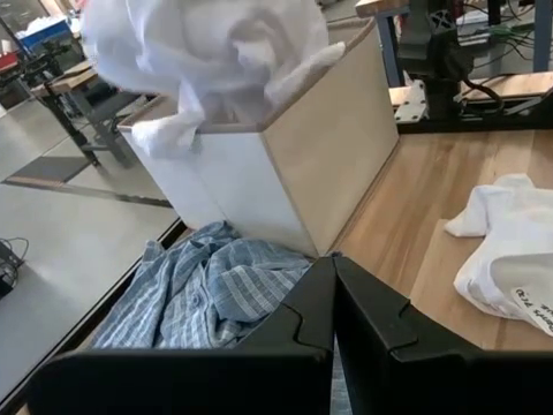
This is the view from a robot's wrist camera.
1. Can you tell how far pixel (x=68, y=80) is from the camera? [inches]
125.5 inches
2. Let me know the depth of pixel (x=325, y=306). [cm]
7.2 centimeters
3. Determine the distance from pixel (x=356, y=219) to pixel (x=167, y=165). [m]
0.277 meters
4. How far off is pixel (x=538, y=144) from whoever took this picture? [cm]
49.8 centimeters
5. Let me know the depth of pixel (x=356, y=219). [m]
0.526 meters
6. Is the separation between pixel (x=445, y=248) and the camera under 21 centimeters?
no
